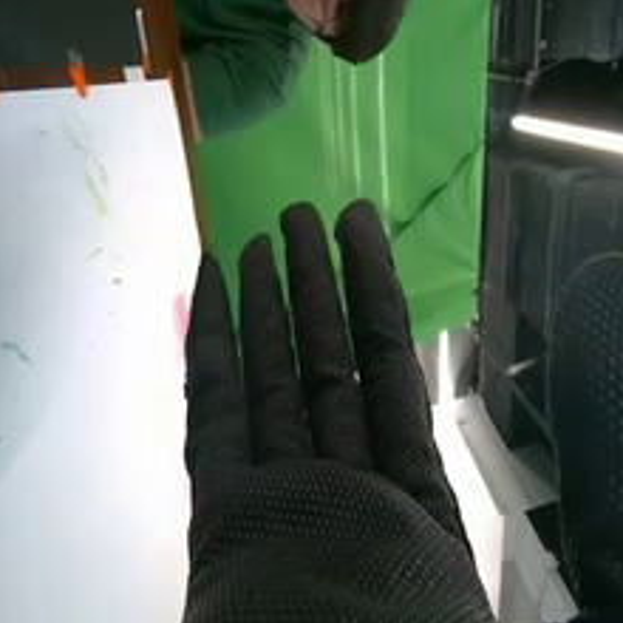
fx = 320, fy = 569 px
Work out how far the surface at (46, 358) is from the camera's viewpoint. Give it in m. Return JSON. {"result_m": 0.189}
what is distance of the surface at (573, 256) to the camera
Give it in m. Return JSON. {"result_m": 2.641}
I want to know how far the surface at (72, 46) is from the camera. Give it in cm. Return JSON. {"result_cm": 23.6}
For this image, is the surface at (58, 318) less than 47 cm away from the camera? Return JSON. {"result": true}
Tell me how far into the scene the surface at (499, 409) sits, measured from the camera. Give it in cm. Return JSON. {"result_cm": 372.8}
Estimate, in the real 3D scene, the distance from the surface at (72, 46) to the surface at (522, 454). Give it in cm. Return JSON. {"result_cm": 422.2}
